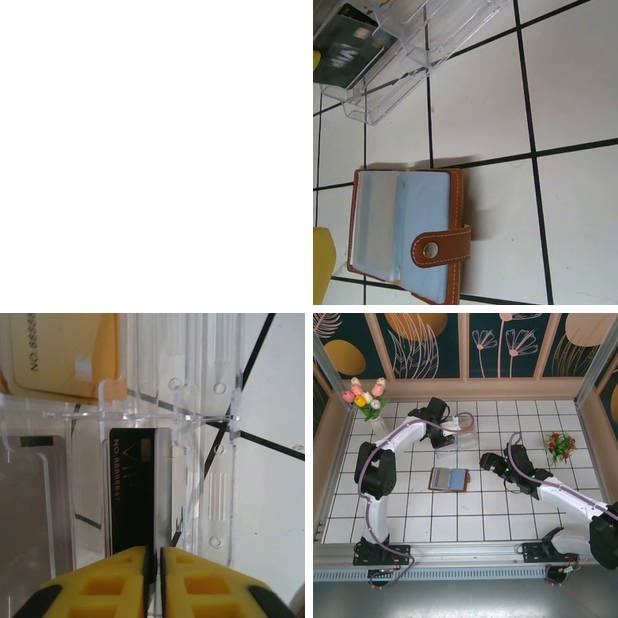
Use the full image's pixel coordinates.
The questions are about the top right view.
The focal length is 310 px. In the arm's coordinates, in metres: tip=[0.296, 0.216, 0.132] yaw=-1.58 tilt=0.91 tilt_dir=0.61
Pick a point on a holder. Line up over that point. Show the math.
Holder: pixel (404, 227)
Where the gripper would land: (604, 219)
Offset right in the picture ~ -0.163 m
Offset up in the picture ~ -0.008 m
Picture right, in the arm's axes = (cos(yaw), sin(yaw)) = (cos(-1.58), sin(-1.58)) = (-0.009, -1.000)
Picture up, in the arm's axes = (-sin(yaw), cos(yaw)) = (1.000, -0.009)
Move = offset right * picture right + offset up * picture up = -0.163 * (-0.009, -1.000) + (-0.008) * (1.000, -0.009) = (-0.007, 0.163) m
Goal = tip + move = (0.296, 0.216) + (-0.007, 0.163) = (0.289, 0.379) m
Distance to move = sqrt((-0.007)**2 + 0.163**2) = 0.163 m
Already lined up (within 0.02 m)? 0.163 >= 0.02, so no
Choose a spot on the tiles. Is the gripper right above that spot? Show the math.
Tiles: pixel (605, 76)
Where the gripper would land: (604, 219)
Offset right in the picture ~ 0.010 m
Offset up in the picture ~ 0.088 m
Picture right, in the arm's axes = (cos(yaw), sin(yaw)) = (cos(-1.58), sin(-1.58)) = (-0.009, -1.000)
Picture up, in the arm's axes = (-sin(yaw), cos(yaw)) = (1.000, -0.009)
Move = offset right * picture right + offset up * picture up = 0.010 * (-0.009, -1.000) + 0.088 * (1.000, -0.009) = (0.088, -0.011) m
Goal = tip + move = (0.296, 0.216) + (0.088, -0.011) = (0.384, 0.205) m
Distance to move = sqrt(0.088**2 + (-0.011)**2) = 0.089 m
Lined up (within 0.02 m)? 0.089 >= 0.02, so no
